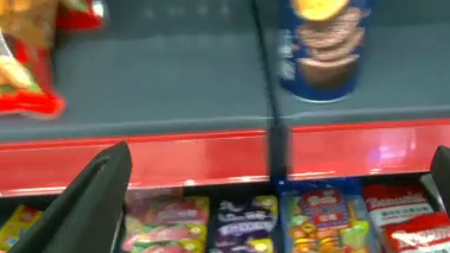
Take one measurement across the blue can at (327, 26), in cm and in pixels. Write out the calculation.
Real size ≈ 5.8 cm
Opposite edges: (282, 24), (366, 29)
Size in pixels = √((366 − 282)² + (29 − 24)²) = 84 px
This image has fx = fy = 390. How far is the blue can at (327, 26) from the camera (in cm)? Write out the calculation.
Depth = focal length × real size / size in pixels = 390 × 5.8 / 84 = 26.9 cm
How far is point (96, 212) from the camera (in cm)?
9.8
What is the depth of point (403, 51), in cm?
36.0
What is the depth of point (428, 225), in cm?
67.5
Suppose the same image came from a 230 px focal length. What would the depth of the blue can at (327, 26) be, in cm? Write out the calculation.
Depth = focal length × real size / size in pixels = 230 × 5.8 / 84 = 15.9 cm
